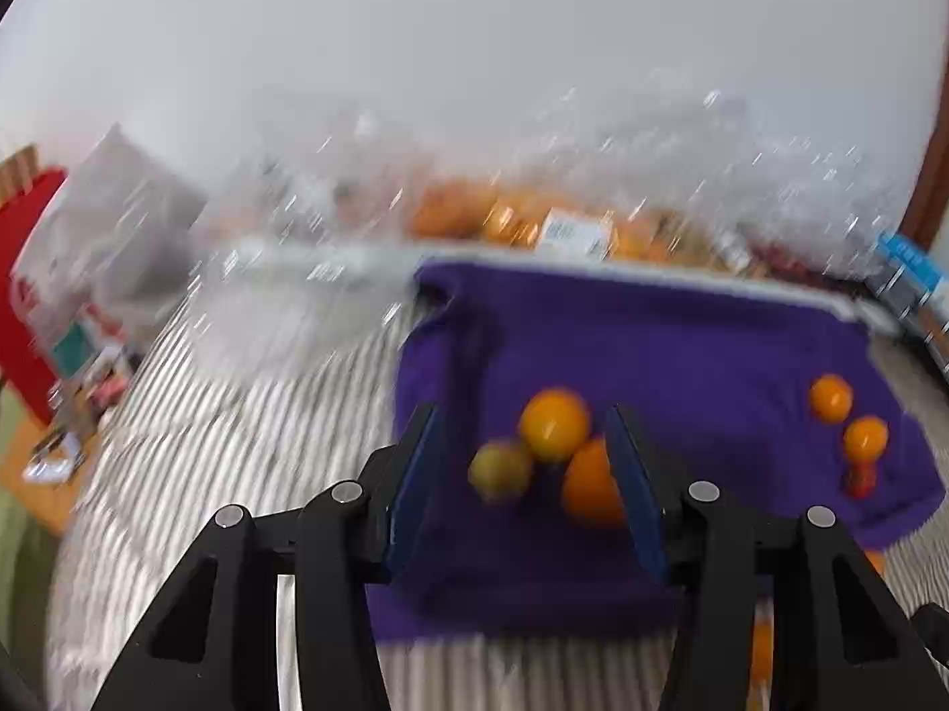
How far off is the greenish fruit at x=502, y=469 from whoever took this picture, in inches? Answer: The greenish fruit at x=502, y=469 sits about 6.6in away.
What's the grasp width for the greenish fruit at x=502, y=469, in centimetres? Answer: 2.8cm or so.
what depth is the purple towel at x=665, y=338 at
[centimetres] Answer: Depth: 28.2cm.
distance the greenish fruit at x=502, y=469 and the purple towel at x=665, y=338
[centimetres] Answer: That's roughly 16.6cm.
